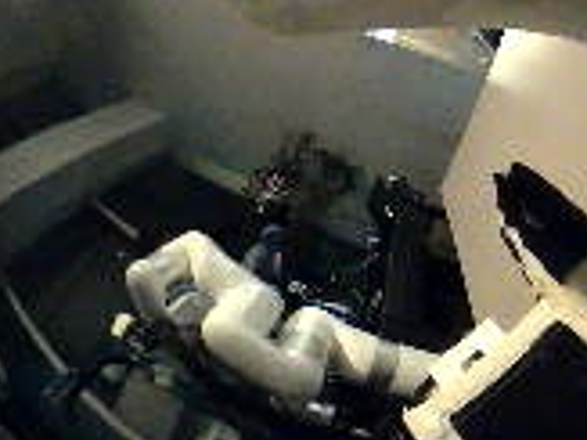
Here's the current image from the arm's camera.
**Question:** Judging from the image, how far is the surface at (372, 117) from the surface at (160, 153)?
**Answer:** About 274 cm apart.

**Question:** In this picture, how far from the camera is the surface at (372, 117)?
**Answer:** It's 200 cm away.

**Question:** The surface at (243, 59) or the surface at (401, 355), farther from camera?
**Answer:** The surface at (243, 59), by depth.

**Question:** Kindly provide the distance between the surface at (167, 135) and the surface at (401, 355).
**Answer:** It comes to 366 cm.

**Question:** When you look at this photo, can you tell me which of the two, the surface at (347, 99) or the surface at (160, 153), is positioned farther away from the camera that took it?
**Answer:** The surface at (160, 153), it's more distant.

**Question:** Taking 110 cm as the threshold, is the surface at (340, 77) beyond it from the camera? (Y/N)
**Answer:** Y.

